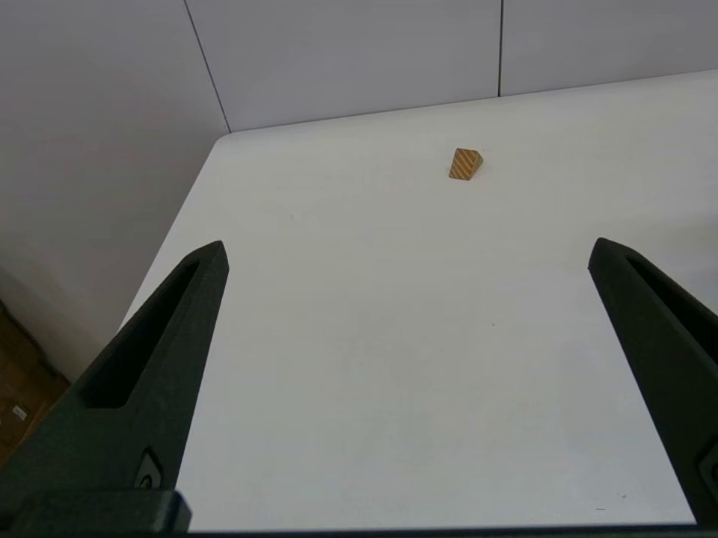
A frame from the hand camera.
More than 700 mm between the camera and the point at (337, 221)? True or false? false
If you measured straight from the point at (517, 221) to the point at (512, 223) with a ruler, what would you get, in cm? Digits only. 0.6
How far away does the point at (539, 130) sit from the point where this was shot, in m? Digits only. 0.601
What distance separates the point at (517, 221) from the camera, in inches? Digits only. 18.3
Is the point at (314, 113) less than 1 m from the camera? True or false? true
